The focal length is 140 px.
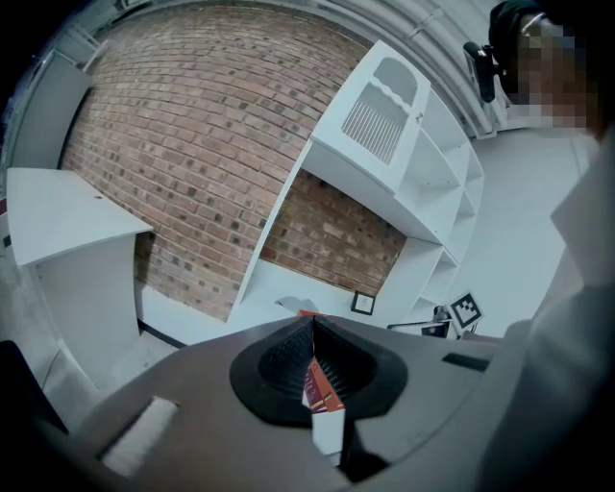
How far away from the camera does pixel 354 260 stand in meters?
0.801

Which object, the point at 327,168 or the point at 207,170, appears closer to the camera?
the point at 327,168

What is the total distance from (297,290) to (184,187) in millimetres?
725

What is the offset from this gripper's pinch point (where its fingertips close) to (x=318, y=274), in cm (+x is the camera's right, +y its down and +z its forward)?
(3.1, 11.0, 66.0)

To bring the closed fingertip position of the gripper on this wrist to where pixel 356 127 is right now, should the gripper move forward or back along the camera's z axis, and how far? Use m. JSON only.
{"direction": "forward", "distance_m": 0.225}

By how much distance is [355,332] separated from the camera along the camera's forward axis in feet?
0.252

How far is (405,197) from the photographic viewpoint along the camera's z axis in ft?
2.296

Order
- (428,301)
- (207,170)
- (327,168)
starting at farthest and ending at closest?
(428,301) → (207,170) → (327,168)

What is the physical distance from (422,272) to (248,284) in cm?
78.3

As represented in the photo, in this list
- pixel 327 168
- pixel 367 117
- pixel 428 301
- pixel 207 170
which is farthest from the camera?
pixel 428 301

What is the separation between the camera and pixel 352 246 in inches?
30.57

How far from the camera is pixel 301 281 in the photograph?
665 mm

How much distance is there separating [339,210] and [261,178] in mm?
402

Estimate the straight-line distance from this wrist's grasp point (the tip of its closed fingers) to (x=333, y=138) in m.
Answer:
0.392

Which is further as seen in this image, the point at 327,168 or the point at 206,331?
the point at 206,331

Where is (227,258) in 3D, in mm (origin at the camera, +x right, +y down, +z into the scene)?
(-406, 68, 644)

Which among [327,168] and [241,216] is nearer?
[327,168]

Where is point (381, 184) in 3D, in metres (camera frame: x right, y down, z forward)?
(0.206, -0.178, 0.389)

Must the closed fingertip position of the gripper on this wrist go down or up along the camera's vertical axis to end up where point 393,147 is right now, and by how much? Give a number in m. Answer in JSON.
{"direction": "up", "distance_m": 0.355}

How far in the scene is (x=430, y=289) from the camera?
72.9 cm

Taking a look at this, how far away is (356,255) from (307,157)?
56.5 centimetres

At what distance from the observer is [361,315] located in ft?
2.394

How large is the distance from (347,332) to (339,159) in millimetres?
411

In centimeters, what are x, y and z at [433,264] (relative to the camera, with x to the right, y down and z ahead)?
(57.1, 9.7, 55.8)

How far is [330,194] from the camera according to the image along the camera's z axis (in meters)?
0.684

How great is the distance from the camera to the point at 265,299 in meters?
0.489

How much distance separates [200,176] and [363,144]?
2.225 feet
